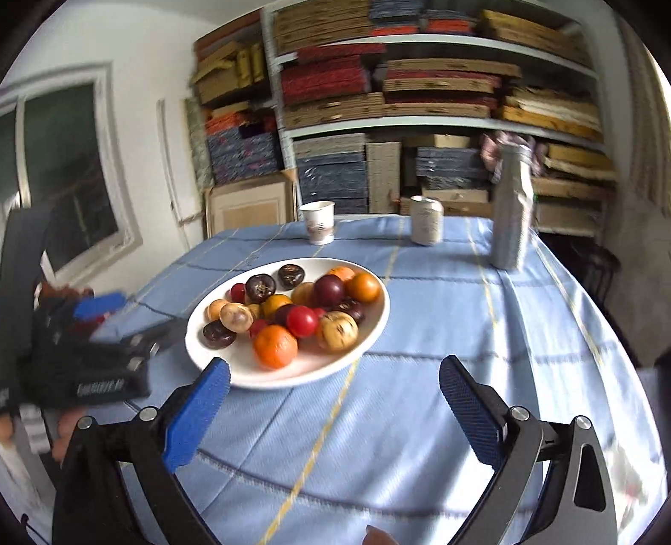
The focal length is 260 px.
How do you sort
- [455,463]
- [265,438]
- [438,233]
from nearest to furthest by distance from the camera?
[455,463], [265,438], [438,233]

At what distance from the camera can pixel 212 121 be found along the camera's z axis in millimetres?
1415

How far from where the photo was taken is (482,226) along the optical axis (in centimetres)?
52.8

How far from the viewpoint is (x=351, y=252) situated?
20.09 inches

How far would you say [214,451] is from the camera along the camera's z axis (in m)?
0.177

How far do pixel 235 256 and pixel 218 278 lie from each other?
10.3 cm

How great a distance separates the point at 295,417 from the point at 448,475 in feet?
0.467

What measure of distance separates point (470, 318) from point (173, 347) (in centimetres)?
40.5

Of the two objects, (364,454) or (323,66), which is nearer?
(364,454)

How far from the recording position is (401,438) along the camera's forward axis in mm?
179

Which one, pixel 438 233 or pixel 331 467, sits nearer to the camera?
pixel 331 467

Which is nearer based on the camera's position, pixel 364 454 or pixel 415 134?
pixel 364 454

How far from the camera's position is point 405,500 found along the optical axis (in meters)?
0.128

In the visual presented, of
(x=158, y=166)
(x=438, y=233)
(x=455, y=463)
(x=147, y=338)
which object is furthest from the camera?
(x=158, y=166)

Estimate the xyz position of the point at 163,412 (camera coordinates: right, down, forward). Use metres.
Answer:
(-0.057, 0.045, 0.064)

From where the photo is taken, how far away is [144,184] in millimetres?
1129

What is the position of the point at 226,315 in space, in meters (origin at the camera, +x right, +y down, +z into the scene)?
(-0.122, 0.047, 0.273)

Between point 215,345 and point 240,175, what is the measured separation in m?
1.529

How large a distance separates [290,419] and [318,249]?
384 millimetres

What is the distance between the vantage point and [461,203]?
1.198 meters

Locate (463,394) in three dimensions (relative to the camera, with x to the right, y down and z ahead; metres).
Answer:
(0.049, 0.046, 0.084)

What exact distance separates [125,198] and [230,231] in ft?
3.044

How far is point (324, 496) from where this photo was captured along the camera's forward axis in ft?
0.459
